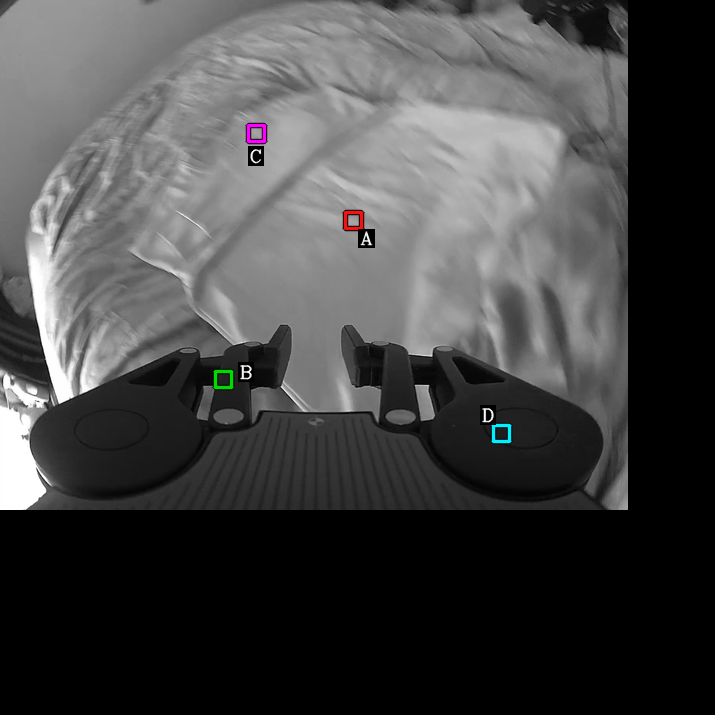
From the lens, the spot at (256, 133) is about 53 cm away.
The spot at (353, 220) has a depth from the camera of 37 cm.
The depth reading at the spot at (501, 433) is 5 cm.
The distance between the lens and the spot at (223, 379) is 8 cm.
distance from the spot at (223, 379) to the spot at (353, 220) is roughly 31 cm
